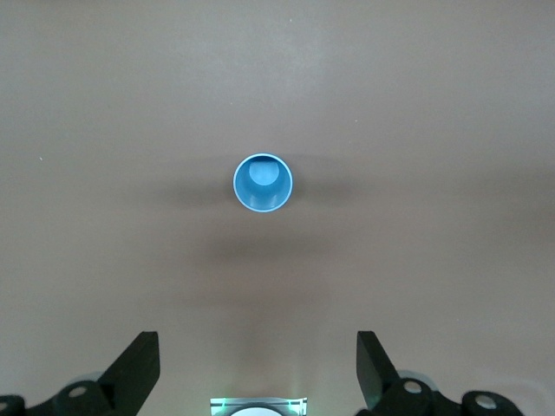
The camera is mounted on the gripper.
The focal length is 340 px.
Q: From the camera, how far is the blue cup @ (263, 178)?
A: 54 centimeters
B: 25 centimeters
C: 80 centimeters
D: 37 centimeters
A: A
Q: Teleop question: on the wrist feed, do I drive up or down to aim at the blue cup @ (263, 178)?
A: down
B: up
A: B
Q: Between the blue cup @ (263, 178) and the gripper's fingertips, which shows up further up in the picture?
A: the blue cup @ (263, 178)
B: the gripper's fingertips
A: A
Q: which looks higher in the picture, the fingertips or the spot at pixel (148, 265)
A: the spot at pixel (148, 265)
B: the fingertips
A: A
